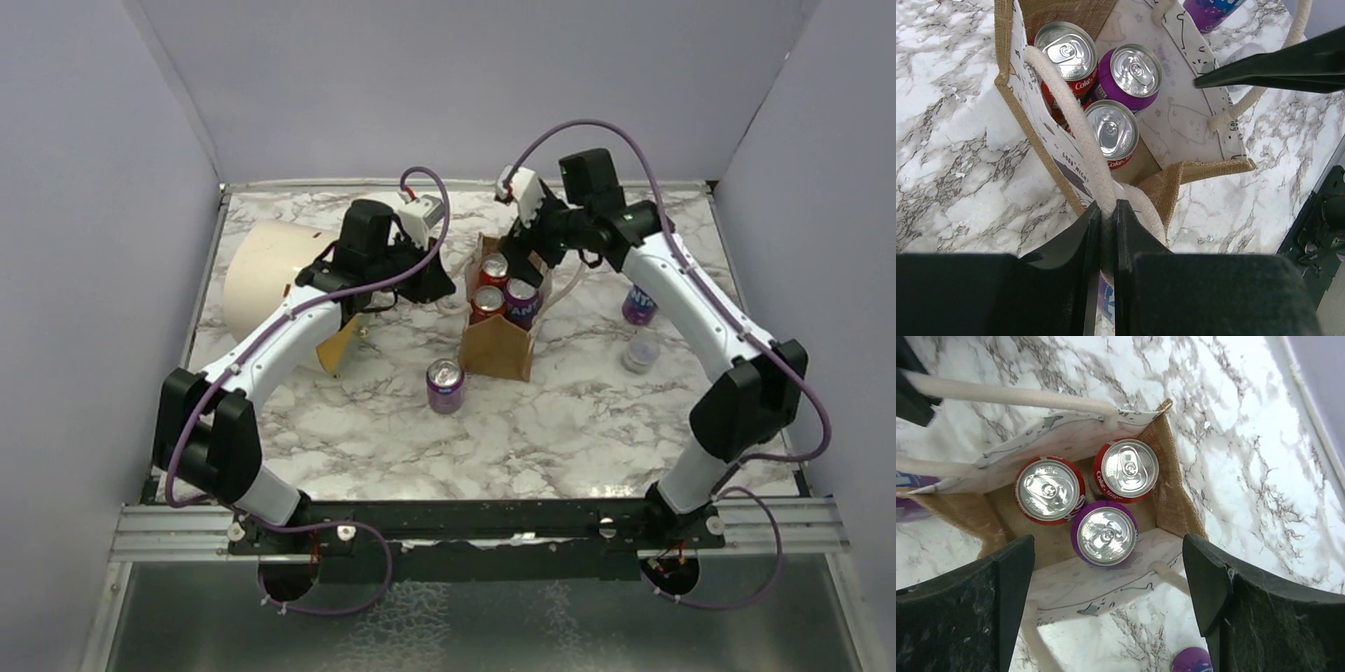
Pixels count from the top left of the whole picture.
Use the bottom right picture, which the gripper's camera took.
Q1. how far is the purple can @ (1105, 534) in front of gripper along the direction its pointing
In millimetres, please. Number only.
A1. 59

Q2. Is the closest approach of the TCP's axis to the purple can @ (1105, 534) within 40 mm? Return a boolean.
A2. False

